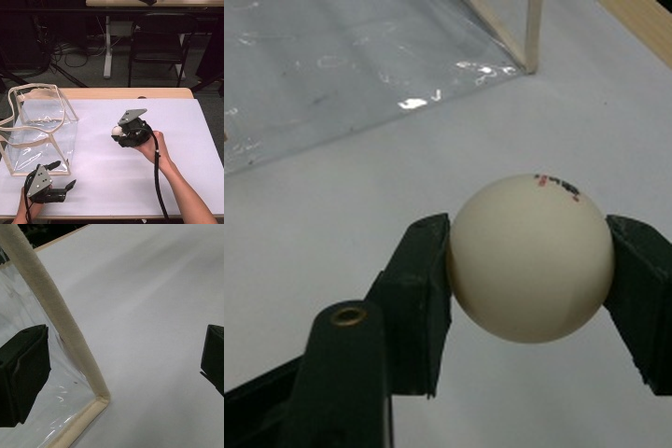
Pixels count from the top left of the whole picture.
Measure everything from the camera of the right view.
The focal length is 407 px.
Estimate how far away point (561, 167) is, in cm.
28.0
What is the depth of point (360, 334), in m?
0.06
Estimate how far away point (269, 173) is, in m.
0.24
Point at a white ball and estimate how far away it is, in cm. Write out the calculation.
Position in the image: (529, 256)
Endpoints: (449, 258), (613, 258)
Apparent size = 613 − 449 = 164 px
Actual size ≈ 3.5 cm
Depth = focal length × actual size / apparent size = 407 × 3.5 / 164 = 8.7 cm
